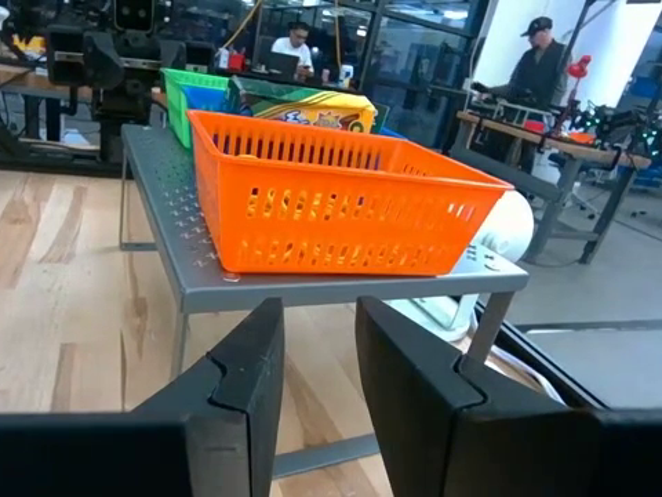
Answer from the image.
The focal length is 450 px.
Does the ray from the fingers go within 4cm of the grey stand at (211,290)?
No.
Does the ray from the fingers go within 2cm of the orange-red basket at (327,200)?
Yes.
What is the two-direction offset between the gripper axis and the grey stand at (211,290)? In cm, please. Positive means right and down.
(-4.3, 3.0)
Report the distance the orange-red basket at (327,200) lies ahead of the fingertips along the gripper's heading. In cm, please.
10.5
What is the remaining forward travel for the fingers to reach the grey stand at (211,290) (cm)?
8.0
